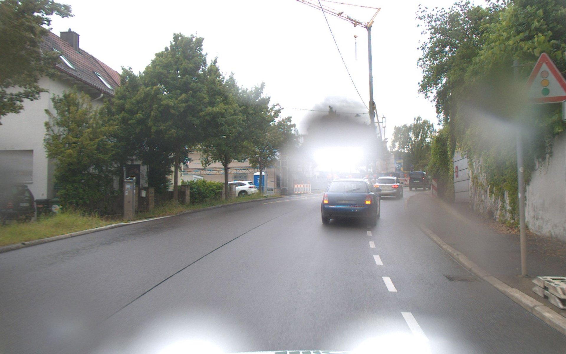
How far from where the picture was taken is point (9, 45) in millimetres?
8985

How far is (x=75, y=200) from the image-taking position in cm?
1996

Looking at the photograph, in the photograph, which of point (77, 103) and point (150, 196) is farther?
point (150, 196)

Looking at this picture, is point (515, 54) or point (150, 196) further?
point (150, 196)

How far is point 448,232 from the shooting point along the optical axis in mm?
12624

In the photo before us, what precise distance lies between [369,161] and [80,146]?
4723cm

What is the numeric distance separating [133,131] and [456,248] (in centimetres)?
1483

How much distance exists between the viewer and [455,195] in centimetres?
2327

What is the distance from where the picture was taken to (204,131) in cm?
2227

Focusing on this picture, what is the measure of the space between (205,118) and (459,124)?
10710mm

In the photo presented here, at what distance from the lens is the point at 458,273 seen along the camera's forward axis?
25.8 feet

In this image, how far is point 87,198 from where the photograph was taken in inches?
805

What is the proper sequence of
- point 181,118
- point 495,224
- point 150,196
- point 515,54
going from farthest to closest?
point 150,196, point 181,118, point 495,224, point 515,54

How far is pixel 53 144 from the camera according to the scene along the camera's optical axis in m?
19.5

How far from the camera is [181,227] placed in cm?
1484

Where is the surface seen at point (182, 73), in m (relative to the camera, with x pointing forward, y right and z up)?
(20.84, -4.62, 4.22)

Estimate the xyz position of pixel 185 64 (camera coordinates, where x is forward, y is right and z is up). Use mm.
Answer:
(20968, -4503, 4585)

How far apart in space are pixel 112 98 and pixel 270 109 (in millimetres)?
12398

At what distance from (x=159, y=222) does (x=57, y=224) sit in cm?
407

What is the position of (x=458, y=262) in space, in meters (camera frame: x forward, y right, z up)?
(8.96, 3.22, -1.59)

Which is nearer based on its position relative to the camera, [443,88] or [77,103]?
[77,103]

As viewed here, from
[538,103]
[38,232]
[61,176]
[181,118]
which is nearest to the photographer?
[538,103]

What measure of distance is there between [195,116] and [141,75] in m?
3.66
